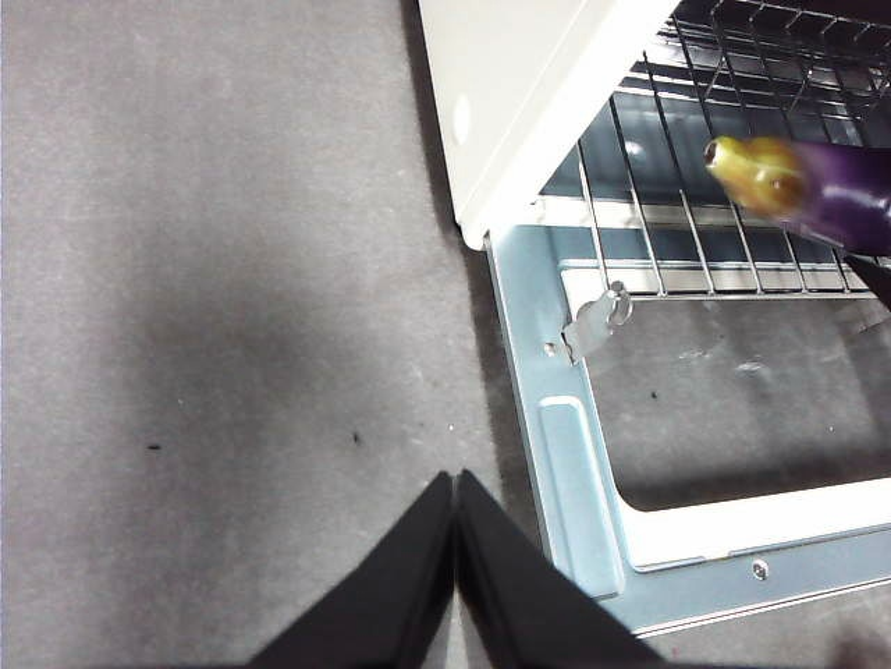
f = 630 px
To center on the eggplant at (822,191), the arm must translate right.
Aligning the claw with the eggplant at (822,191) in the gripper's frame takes 15 cm to the right and 3 cm up.
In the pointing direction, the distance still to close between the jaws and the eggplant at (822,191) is 16 cm.
